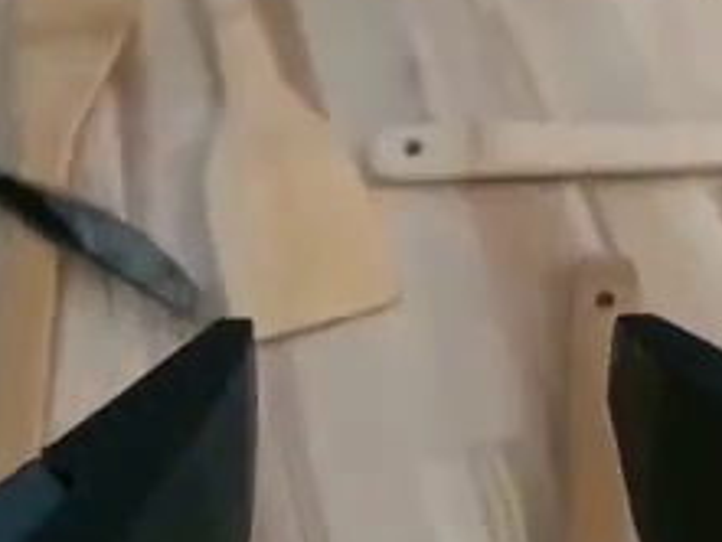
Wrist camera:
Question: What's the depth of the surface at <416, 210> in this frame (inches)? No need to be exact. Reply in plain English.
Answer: The camera is 16 inches from the surface at <416, 210>.

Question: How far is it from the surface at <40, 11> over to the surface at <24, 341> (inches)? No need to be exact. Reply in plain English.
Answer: It's about 7 inches.

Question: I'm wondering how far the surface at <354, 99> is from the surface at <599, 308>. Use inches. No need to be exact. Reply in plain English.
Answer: I get 5 inches.

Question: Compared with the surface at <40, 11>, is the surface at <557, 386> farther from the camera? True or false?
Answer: False.

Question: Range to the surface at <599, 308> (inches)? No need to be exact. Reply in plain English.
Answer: Estimated at 15 inches.

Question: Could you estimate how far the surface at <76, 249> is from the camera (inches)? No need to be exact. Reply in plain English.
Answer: Roughly 16 inches.

